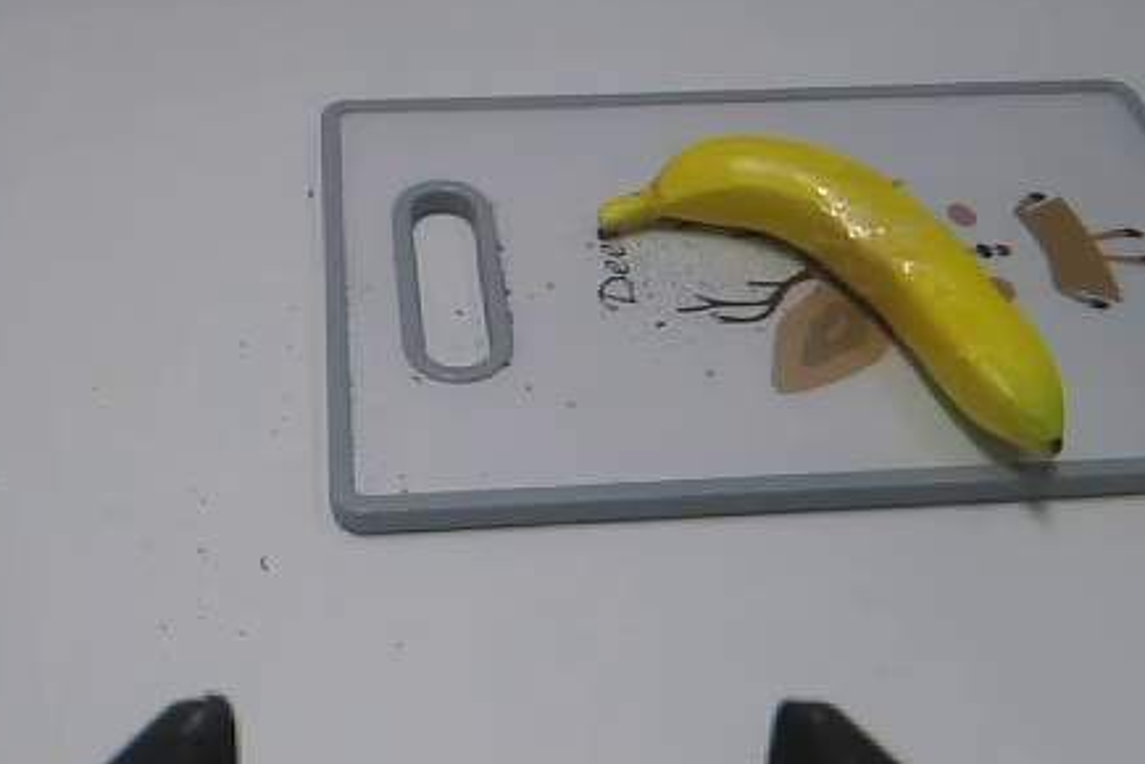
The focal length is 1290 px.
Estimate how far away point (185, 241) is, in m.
0.498
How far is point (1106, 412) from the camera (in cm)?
45.7
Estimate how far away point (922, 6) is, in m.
0.624
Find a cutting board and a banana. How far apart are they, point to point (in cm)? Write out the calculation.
Cutting board: pixel (538, 372), depth ≈ 45.7 cm
Banana: pixel (806, 196), depth ≈ 47.7 cm
Difference across the image ≈ 11.9 cm
Depth difference = 47.7 − 45.7 = 2.0 cm
Total distance = √(difference across the image² + depth difference²) = √(11.9² + 2.0²) = 12.1 cm
